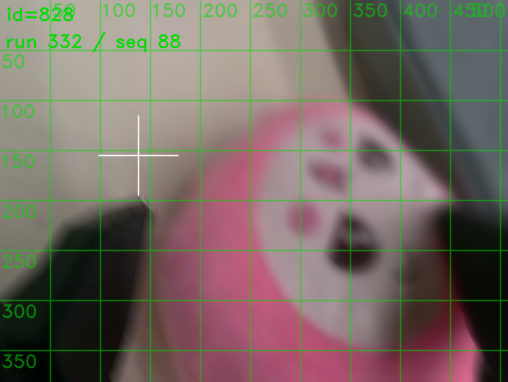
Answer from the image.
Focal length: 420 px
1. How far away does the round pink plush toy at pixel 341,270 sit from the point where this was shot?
9.7 cm.
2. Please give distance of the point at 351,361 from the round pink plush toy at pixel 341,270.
1.9 cm.
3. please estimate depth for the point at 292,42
20.0 cm.
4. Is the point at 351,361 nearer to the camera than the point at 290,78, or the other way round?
The point at 351,361.
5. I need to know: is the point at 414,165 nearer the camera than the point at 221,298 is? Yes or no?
No.
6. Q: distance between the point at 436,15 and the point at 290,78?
7.6 cm.
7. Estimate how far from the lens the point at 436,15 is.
19.1 cm.
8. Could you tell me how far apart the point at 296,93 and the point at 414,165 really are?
7.5 cm.
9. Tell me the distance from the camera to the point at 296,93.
18.3 cm.
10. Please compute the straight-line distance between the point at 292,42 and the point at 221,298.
14.7 cm.
